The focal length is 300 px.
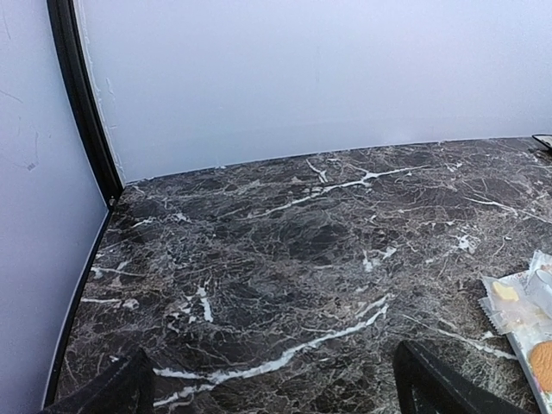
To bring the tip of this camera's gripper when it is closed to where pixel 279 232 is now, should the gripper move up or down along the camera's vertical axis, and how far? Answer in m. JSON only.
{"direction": "up", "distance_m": 0.029}

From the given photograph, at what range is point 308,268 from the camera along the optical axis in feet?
0.859

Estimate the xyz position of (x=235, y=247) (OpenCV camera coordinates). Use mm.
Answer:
(-33, 39, 292)

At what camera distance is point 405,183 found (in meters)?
0.365

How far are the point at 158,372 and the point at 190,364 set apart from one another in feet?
0.083

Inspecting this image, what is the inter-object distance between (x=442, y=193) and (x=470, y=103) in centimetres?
29.2

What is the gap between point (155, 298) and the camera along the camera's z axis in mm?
242

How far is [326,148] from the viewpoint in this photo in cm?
48.4

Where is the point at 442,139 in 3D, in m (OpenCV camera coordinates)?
(0.346, -0.137, 0.508)

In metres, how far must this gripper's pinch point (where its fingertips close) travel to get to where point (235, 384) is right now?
0.110

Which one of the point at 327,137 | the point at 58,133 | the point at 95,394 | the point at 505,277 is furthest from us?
the point at 327,137

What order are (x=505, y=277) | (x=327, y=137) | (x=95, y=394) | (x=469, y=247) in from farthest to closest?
(x=327, y=137)
(x=469, y=247)
(x=505, y=277)
(x=95, y=394)

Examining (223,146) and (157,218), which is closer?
(157,218)

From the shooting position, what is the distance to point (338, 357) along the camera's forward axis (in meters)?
0.188

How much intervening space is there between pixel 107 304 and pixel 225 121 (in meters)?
0.309

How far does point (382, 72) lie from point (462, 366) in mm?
427

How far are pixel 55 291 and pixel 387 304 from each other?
32.3 cm

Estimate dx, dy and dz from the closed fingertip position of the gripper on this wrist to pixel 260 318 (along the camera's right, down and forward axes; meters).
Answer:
(-0.009, 0.033, 0.130)

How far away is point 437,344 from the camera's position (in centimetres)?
18.2

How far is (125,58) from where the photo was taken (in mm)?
354

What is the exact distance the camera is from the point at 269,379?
0.179 meters

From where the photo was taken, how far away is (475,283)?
0.724 ft

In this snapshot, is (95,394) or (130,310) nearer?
(95,394)

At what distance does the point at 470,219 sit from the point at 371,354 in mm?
216

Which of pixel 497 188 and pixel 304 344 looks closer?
pixel 304 344

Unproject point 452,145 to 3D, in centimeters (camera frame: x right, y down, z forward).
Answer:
(33.2, -11.4, 45.7)

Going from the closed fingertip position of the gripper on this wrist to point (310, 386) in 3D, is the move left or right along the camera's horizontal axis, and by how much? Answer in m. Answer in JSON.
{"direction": "right", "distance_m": 0.025}
